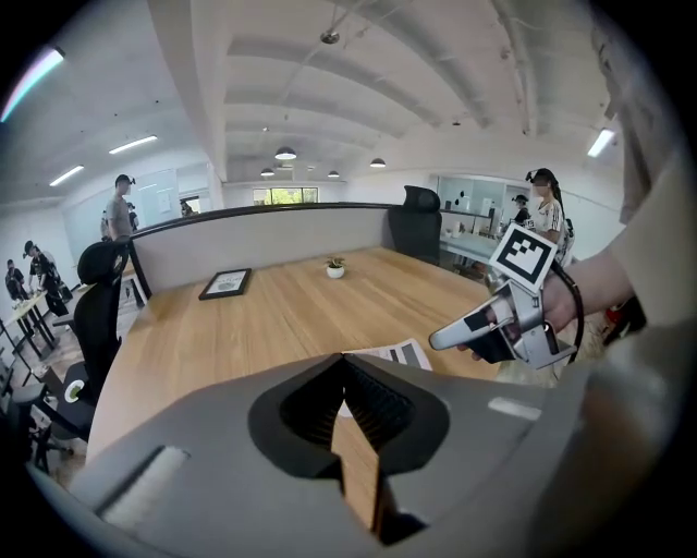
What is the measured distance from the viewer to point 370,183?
213.41 inches

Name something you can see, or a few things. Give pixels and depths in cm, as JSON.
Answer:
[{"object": "calculator", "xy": [394, 354], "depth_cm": 28.6}]

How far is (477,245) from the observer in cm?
128.4

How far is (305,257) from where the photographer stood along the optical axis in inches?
31.76

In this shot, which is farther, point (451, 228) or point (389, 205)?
point (451, 228)

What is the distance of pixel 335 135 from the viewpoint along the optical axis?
4259mm

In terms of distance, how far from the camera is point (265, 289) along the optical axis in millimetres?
523

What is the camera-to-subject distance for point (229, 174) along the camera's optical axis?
4.33 m

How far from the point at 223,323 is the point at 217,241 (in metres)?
0.39

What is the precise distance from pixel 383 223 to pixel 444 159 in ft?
16.99

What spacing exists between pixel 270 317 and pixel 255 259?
0.39 metres

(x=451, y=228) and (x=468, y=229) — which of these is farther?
(x=468, y=229)

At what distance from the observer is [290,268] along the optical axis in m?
0.68

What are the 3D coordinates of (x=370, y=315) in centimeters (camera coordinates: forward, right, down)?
(42.2, 6.5, 10.0)

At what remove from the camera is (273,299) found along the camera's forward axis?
0.47m

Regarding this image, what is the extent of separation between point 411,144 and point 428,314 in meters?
6.20

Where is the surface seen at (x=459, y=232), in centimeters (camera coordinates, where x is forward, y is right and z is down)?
(149.1, 118.3, -46.9)

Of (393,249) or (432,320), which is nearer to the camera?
(432,320)
